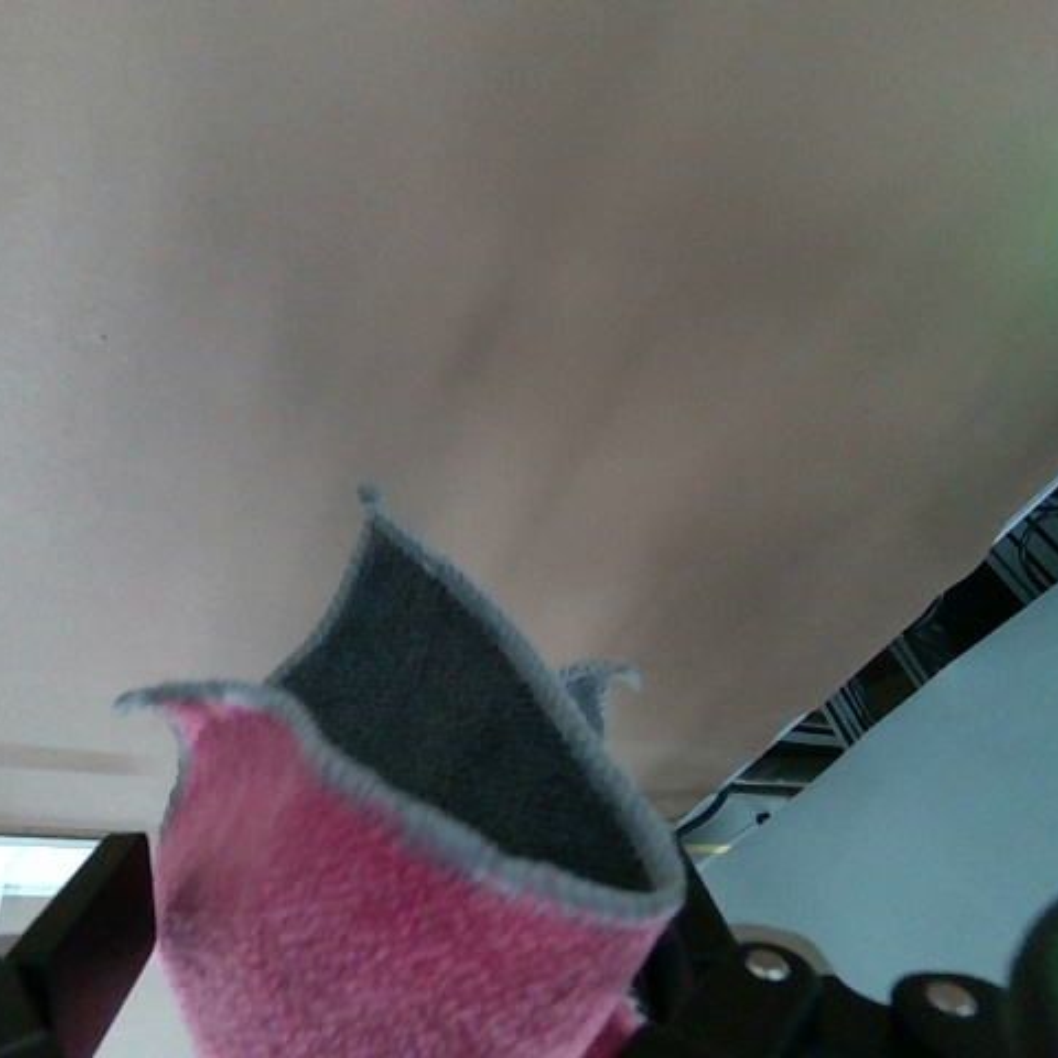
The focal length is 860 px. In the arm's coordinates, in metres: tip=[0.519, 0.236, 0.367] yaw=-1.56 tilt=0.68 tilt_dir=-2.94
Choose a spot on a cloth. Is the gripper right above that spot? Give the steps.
Cloth: pixel (413, 860)
Going straight down, the gripper lands at: (381, 740)
Offset right in the picture ≈ 0.002 m
Offset up in the picture ≈ 0.048 m, ignoring height (the point only appears below the landing spot because of the viewpoint)
Picture right, in the arm's axes = (cos(yaw), sin(yaw)) = (cos(-1.56), sin(-1.56)) = (0.011, -1.000)
Picture up, in the arm's axes = (-sin(yaw), cos(yaw)) = (1.000, 0.011)
Move = offset right * picture right + offset up * picture up = 0.002 * (0.011, -1.000) + 0.048 * (1.000, 0.011) = (0.048, -0.001) m
New position = tip + move = (0.519, 0.236) + (0.048, -0.001) = (0.567, 0.235) m
Length of the move = sqrt(0.048^2 + (-0.001)^2) = 0.048 m
Lined up (within 0.02 m)? 0.048 >= 0.02, so no
